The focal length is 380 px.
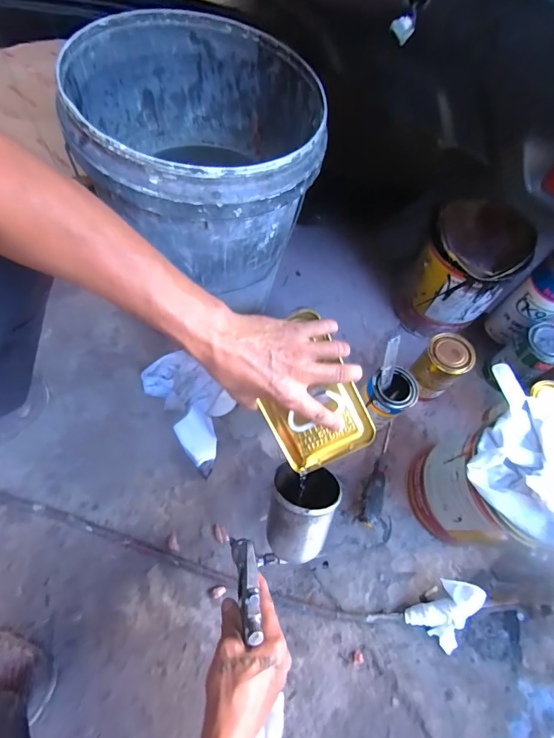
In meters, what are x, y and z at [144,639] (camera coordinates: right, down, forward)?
(-0.188, 0.385, 0.545)

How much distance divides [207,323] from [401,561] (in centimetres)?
47.9

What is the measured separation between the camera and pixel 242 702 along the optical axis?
13.78 inches

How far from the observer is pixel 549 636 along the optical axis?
1.841 feet

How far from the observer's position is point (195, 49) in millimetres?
522

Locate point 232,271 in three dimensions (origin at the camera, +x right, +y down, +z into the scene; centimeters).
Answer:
(-6.0, -13.1, 51.5)

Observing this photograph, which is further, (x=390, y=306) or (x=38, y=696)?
(x=390, y=306)

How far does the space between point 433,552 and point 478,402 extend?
28.5 cm

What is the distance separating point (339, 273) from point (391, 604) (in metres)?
0.583

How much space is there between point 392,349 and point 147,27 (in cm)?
52.7

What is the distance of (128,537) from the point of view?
575 millimetres

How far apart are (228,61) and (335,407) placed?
1.641 feet

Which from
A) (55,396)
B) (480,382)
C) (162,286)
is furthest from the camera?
(480,382)

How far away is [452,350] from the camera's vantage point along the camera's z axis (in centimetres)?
60.9

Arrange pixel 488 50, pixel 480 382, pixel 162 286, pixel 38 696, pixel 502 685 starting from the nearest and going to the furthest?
pixel 162 286, pixel 488 50, pixel 38 696, pixel 502 685, pixel 480 382

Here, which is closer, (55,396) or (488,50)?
(488,50)

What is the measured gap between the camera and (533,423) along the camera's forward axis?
0.451 m

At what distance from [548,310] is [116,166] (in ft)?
2.208

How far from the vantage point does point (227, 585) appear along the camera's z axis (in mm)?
563

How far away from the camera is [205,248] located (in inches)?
18.85

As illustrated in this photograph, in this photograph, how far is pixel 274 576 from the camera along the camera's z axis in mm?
580

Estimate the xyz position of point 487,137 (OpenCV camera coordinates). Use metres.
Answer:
(0.230, -0.253, 0.418)
